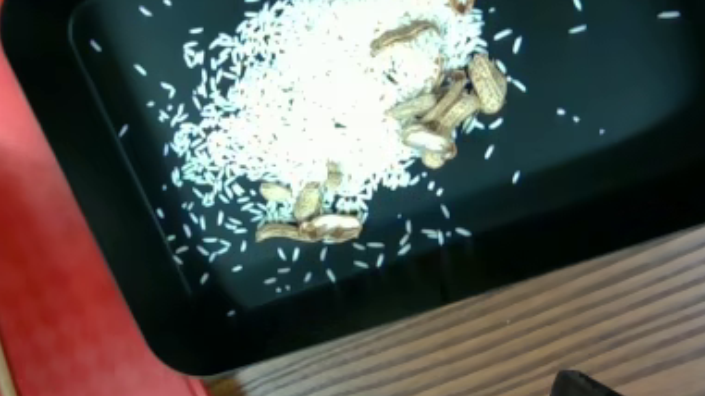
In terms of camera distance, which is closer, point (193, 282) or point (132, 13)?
point (132, 13)

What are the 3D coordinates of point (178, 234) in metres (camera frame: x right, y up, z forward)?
(-0.085, -0.018, 0.283)

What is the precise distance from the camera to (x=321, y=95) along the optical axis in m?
0.260

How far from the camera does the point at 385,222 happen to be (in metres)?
0.275

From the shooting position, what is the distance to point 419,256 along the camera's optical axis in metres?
0.278

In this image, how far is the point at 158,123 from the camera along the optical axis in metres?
0.269

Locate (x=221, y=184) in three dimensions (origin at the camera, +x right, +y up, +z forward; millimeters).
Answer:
(-62, 6, 275)

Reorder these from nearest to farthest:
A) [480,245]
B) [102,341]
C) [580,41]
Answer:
[580,41] → [480,245] → [102,341]

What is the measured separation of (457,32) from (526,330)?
0.136 m

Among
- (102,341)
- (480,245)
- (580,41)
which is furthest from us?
(102,341)

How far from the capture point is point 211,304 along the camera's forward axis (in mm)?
292

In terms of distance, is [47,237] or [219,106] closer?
[219,106]

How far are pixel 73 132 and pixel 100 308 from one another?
0.099 meters

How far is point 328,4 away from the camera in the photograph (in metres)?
0.250

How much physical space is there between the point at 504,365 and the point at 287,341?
102 mm

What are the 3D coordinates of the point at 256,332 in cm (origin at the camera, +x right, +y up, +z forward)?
(-4.6, -6.3, 28.0)

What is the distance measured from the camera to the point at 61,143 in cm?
24.0

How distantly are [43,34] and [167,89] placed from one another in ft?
0.193

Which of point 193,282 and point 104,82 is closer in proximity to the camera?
point 104,82

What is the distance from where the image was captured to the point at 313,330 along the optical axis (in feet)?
0.872

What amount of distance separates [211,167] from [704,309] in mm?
220

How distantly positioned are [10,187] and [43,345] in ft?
0.288

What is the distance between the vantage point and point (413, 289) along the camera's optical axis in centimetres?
26.4
